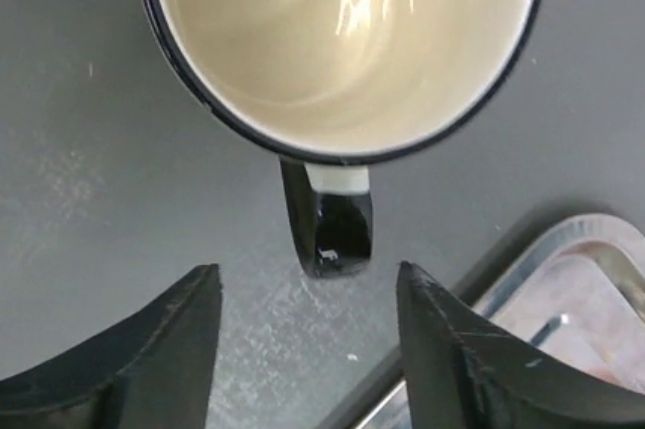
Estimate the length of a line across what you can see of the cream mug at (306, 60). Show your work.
Physical span ~ 7.5 cm
Endpoints: (168, 60), (516, 60)
Span in the image = 516 - 168 = 348 px
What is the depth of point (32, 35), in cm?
18.6
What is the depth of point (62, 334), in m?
0.21
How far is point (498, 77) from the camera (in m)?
0.13
